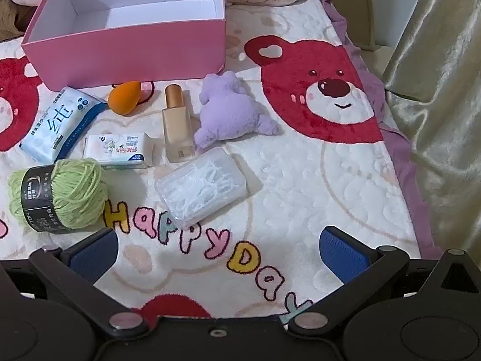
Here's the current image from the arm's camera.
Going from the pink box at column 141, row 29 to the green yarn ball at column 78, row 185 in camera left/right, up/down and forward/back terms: 39 mm to the left, 178 mm down and 69 mm back.
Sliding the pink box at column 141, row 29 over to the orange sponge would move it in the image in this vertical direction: down.
